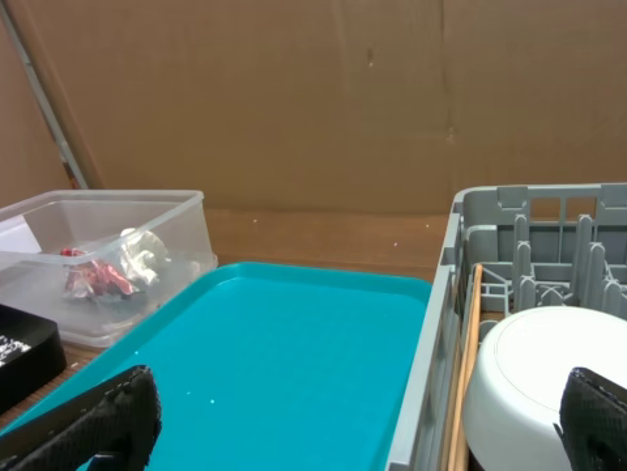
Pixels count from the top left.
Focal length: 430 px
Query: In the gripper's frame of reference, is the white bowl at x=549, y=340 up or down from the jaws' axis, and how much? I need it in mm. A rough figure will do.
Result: down 75mm
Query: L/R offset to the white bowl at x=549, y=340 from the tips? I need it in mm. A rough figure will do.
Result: right 102mm
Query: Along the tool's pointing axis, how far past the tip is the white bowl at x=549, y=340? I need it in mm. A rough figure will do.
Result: approx. 110mm
